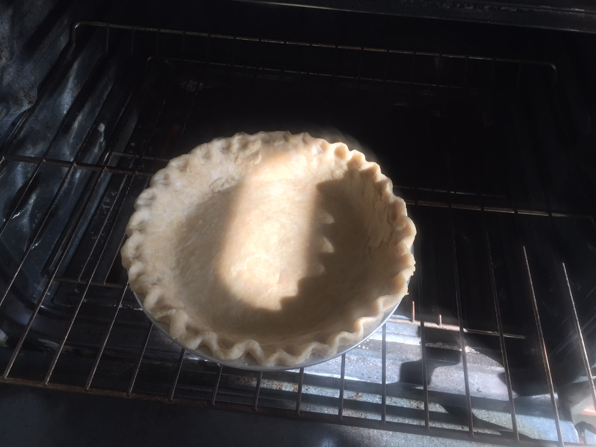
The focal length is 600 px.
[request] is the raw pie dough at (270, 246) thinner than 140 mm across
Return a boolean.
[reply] false
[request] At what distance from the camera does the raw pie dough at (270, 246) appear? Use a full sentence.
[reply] Relative to the camera, the raw pie dough at (270, 246) sits at a depth of 20.4 in.
